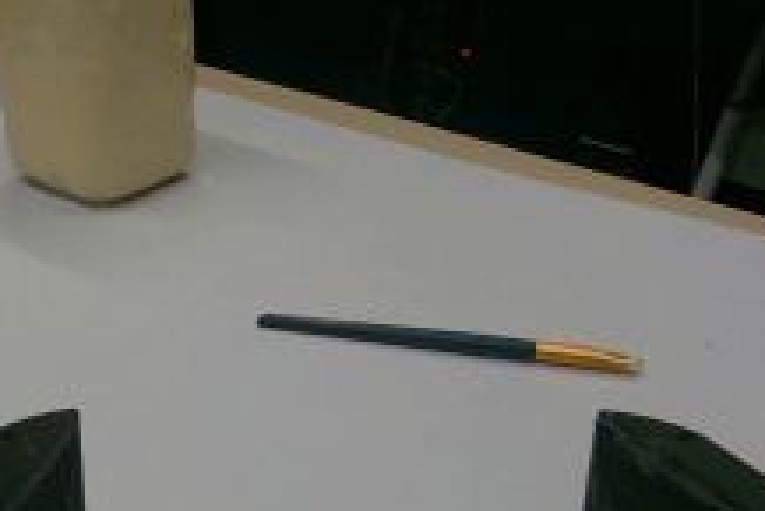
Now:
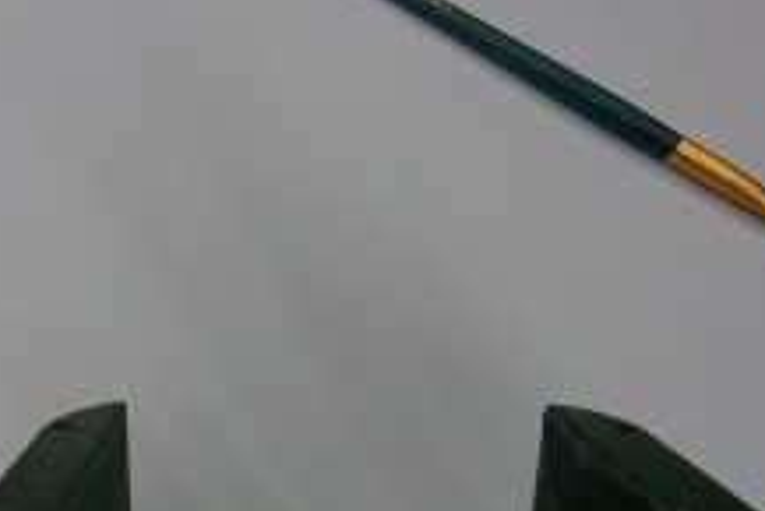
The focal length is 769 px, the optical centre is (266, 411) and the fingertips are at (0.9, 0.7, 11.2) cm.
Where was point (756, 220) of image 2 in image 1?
[614, 371]
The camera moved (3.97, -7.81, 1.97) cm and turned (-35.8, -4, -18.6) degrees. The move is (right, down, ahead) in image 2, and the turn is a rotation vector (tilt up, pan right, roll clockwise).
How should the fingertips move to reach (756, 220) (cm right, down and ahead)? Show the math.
In image 1: (614, 371)
Lens distortion: small
Without the rotation = (614, 371) rotated by (35.8, 4, 18.6) degrees = (851, -32)
Parallax in y = -32 − 220 = -252 px
Pixels from centre = -32 − 411 = -443 px
Depth = (focal length × move down − pixels from centre × move ahead) ÷ parallax = (769 × (-7.81) − (-443) × 1.97) ÷ (-252) = (-6005.89 − (-872.71)) ÷ (-252) = -5133.18 ÷ (-252) = 20.4 cm
Right of the camera = (x − centre x) × depth ÷ focal length = (756 − 266) × 20.4 ÷ 769 = 13.0 cm
Down from the camera = (y − centre y) × depth ÷ focal length = (220 − 411) × 20.4 ÷ 769 = -5.1 cm
From the fingertips = (right, down, depth) − fingertips = (13.0, -5.1, 20.4) − (0.9, 0.7, 11.2) = (12.1, -5.8, 9.2) cm
Would closing now pinch that exact spot? no
